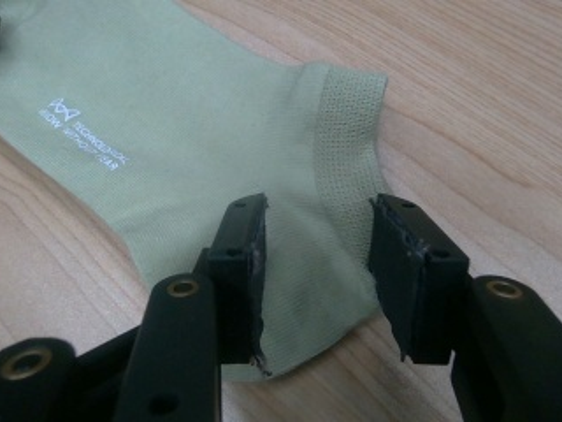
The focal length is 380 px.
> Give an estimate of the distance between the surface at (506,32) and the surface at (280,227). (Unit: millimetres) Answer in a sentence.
A straight line from the surface at (506,32) to the surface at (280,227) would be 124 millimetres long.
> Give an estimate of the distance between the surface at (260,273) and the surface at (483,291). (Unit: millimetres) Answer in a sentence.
A straight line from the surface at (260,273) to the surface at (483,291) would be 44 millimetres long.
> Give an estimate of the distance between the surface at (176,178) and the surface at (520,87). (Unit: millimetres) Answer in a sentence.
A straight line from the surface at (176,178) to the surface at (520,87) would be 125 millimetres long.
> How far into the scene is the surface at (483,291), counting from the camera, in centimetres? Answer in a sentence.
The surface at (483,291) appears at a camera distance of 6.7 centimetres.
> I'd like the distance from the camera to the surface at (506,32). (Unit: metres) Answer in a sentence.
The surface at (506,32) has a depth from the camera of 0.146 metres.
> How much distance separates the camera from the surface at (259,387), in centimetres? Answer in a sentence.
The surface at (259,387) lies at roughly 9.7 centimetres from the camera.
